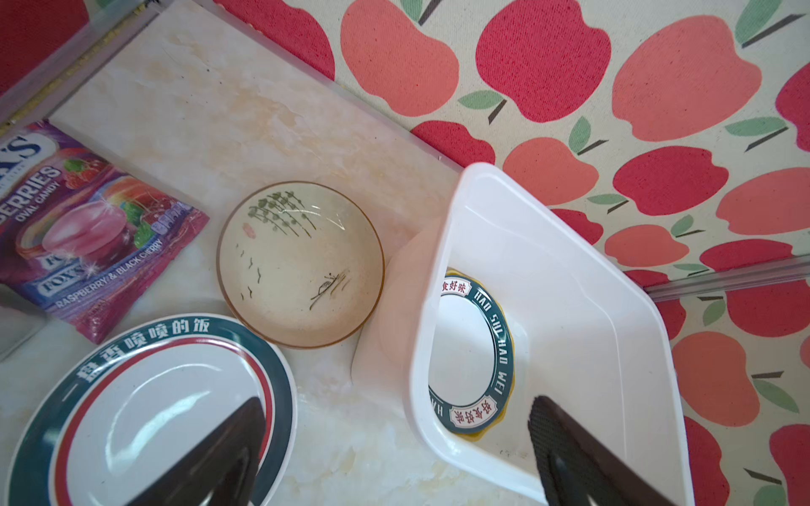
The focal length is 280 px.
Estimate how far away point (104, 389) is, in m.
0.221
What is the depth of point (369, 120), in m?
0.457
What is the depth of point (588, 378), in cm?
38.1
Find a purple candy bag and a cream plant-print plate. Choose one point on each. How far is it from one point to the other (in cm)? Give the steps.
Purple candy bag: at (88, 228), depth ≈ 22.8 cm
Cream plant-print plate: at (301, 262), depth ≈ 32.8 cm
Offset across the image ≈ 14.0 cm
Depth offset = 32.8 − 22.8 = 10.0 cm
Distance = √(offset across the image² + depth offset²) = √(14.0² + 10.0²) = 17.2 cm
